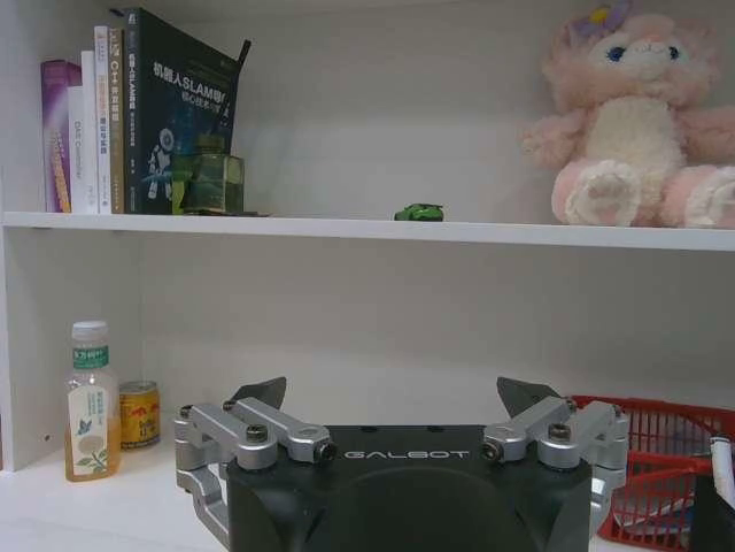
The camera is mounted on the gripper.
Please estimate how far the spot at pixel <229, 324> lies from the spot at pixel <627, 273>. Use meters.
0.621m
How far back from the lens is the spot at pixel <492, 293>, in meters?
0.666m.
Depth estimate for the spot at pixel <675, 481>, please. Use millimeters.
The depth is 462mm.
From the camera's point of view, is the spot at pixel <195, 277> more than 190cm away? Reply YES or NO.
NO
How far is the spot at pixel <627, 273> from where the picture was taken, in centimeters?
Close to 62.2cm.
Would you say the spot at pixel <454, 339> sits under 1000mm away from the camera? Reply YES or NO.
YES
